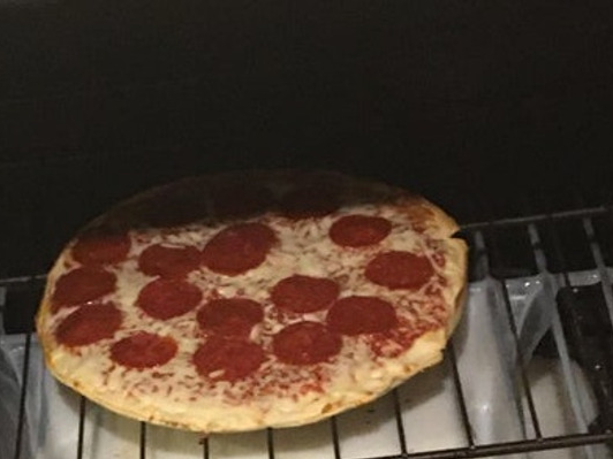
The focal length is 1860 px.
the pepperoni slice located at x=239, y=249 z distance from camera: 123 centimeters
the pepperoni pizza located at x=251, y=299 distance to camera: 120 centimeters
the pizza crust camera depth: 113 centimeters
the surface at x=392, y=66 camera distance: 127 centimeters
